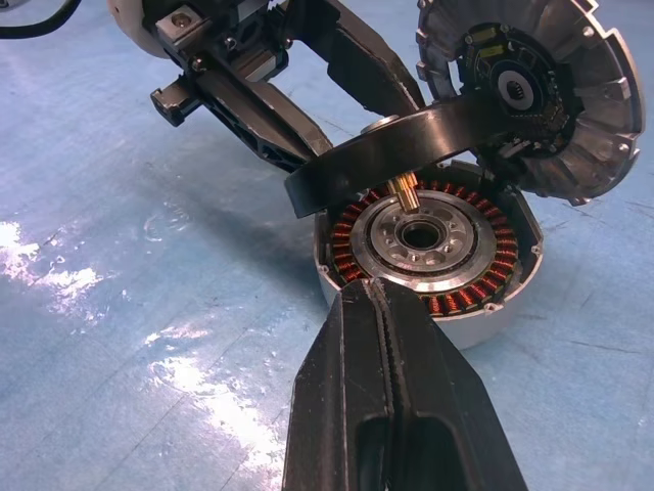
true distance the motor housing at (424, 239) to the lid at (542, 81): 79 millimetres
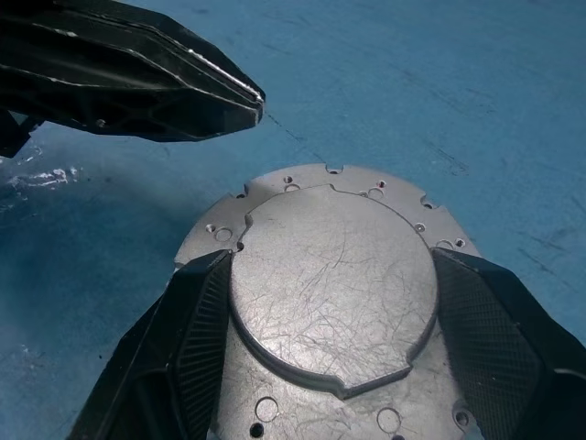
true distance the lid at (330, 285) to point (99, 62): 77 millimetres
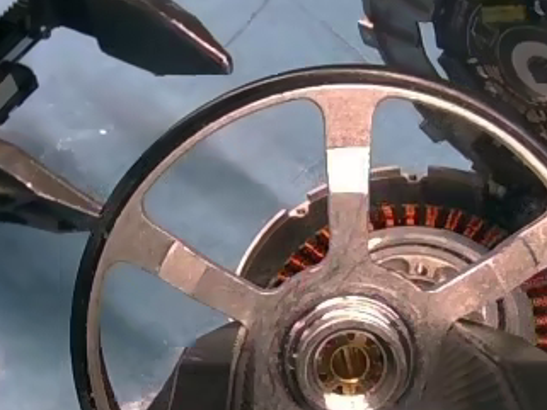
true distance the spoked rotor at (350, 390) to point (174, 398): 31 millimetres
